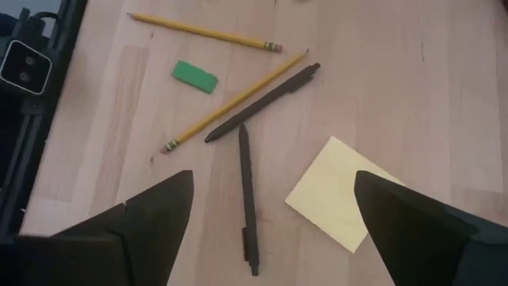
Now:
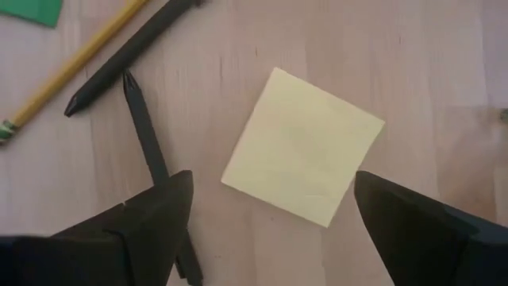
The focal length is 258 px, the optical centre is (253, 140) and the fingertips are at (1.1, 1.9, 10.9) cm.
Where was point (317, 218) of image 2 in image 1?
[346, 243]
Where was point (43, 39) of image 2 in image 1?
[203, 99]
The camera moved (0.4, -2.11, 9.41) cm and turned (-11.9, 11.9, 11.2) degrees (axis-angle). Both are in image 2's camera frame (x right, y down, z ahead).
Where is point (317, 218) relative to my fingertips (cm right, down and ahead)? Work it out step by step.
Same point in image 1: (346, 243)
Lens distortion: small
Without the rotation = (346, 243) rotated by (11.9, -11.9, -11.2) degrees = (297, 169)
Parallax in y = 169 - 218 = -49 px
Pixels from centre = 169 - 140 = 29 px
Depth = (focal length × move down - pixels from centre × move ahead) / parallax = (258 × (-2.11) - 29 × 9.41) / (-49) = (-544.38 - 272.89) / (-49) = -817.27 / (-49) = 16.7 cm
Right of the camera = (x - centre x) × depth / focal length = (317 - 253) × 16.7 / 258 = 4.1 cm
Down from the camera = (y - centre y) × depth / focal length = (218 - 140) × 16.7 / 258 = 5.0 cm
From the fingertips = (right, down, depth) - fingertips = (4.1, 5.0, 16.7) - (1.1, 1.9, 10.9) = (3.0, 3.1, 5.8) cm
Would the fingertips close on that exact spot? no
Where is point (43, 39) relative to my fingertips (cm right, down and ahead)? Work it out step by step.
Same point in image 1: (203, 99)
Lens distortion: small
Without the rotation = (203, 99) rotated by (11.9, -11.9, -11.2) degrees = (126, 54)
Parallax in x = 126 - 43 = 83 px
Pixels from centre = 126 - 253 = -127 px
Depth = (focal length × move right - pixels from centre × move ahead) / parallax = (258 × 0.4 - (-127) × 9.41) / 83 = (103.2 - (-1195.07)) / 83 = 1298.27 / 83 = 15.6 cm
Right of the camera ≈ -12.8 cm
Down from the camera ≈ -6.3 cm
From the fingertips = (right, down, depth) - fingertips = (-12.8, -6.3, 15.6) - (1.1, 1.9, 10.9) = (-13.9, -8.2, 4.7) cm
Would the fingertips close on that exact spot? no
